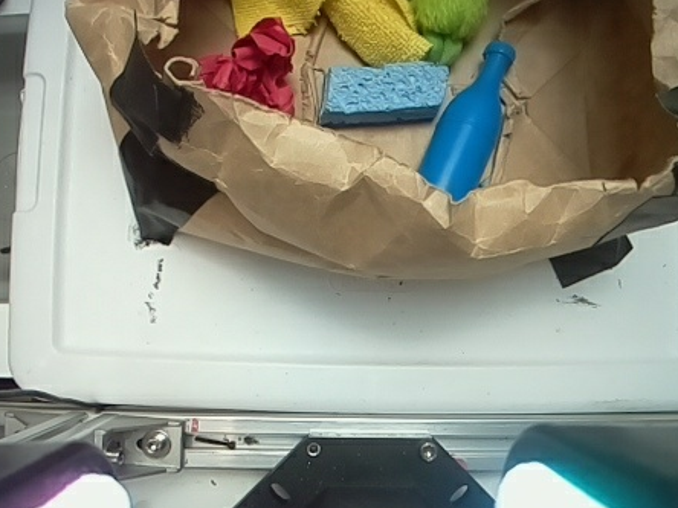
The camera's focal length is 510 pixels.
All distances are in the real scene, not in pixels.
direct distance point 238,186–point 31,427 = 21.0 centimetres
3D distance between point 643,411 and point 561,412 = 5.3 centimetres
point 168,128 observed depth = 18.2 centimetres
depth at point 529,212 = 17.8 centimetres
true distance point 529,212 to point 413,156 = 12.9 centimetres
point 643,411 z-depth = 29.1 centimetres
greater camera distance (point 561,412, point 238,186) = point 561,412
